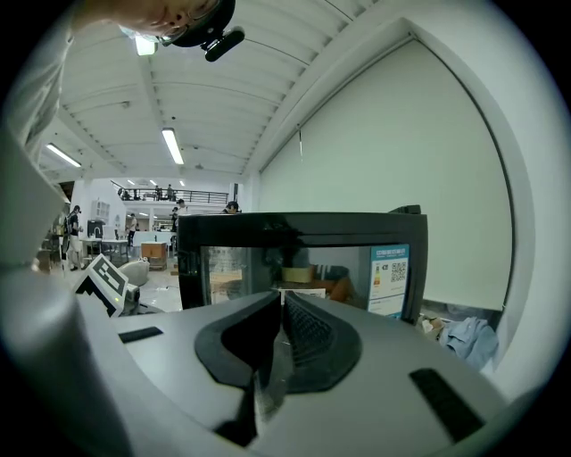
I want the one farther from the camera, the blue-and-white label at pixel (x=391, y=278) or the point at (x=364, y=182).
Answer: I'd go with the point at (x=364, y=182).
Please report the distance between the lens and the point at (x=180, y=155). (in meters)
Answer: It's roughly 2.118 meters from the lens.
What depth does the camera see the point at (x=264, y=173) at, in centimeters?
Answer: Its depth is about 296.5 centimeters.
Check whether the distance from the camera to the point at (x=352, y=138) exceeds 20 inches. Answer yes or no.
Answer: Yes
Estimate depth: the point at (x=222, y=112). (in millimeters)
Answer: 1659 millimeters.
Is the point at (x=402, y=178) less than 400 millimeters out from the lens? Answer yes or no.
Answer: No
